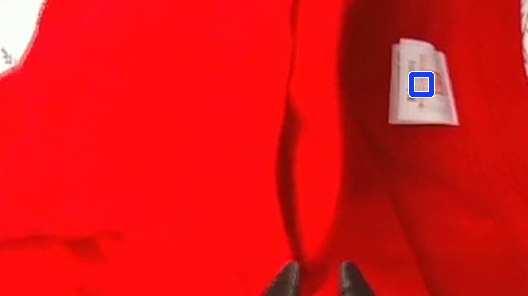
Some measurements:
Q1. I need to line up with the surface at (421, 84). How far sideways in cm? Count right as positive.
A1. 3.2

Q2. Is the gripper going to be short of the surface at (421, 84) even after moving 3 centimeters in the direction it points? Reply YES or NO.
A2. YES.

